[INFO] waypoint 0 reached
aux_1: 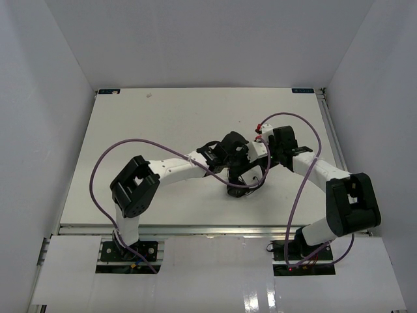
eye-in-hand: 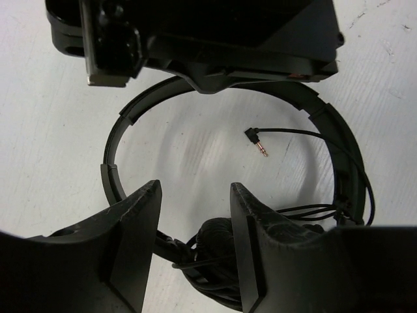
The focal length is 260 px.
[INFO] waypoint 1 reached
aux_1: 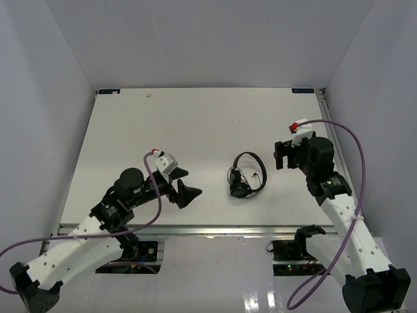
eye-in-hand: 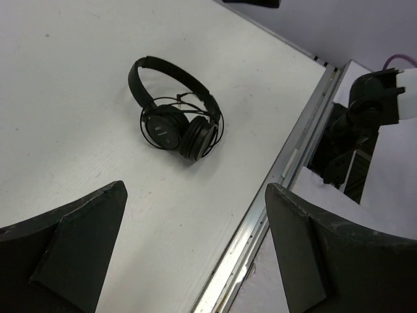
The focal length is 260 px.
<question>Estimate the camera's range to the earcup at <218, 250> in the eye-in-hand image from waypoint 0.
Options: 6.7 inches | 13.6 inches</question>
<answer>6.7 inches</answer>
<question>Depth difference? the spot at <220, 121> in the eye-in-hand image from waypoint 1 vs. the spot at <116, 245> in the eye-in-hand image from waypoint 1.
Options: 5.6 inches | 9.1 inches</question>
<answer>5.6 inches</answer>
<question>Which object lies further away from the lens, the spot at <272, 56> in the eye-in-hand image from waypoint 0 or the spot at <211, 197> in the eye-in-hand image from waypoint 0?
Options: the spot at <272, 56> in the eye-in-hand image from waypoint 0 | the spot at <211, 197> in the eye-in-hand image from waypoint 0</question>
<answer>the spot at <211, 197> in the eye-in-hand image from waypoint 0</answer>
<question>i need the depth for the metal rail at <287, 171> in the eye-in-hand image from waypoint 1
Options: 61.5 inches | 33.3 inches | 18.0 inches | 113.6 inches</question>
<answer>18.0 inches</answer>
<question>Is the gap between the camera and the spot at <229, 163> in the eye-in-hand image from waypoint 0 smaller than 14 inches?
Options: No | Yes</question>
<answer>Yes</answer>
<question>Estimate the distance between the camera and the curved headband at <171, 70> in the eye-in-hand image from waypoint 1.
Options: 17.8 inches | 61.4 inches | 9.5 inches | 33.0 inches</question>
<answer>17.8 inches</answer>
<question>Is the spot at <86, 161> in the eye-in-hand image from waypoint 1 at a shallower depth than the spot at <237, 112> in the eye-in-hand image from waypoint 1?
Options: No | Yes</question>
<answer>Yes</answer>
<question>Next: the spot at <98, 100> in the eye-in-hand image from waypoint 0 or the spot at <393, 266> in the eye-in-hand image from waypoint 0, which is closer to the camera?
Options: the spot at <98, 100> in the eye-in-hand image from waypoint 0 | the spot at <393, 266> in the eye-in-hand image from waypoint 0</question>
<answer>the spot at <393, 266> in the eye-in-hand image from waypoint 0</answer>
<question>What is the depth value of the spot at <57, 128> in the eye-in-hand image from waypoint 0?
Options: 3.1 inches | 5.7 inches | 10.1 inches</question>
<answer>10.1 inches</answer>
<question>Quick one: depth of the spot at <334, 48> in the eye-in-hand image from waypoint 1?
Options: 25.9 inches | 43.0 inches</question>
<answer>25.9 inches</answer>
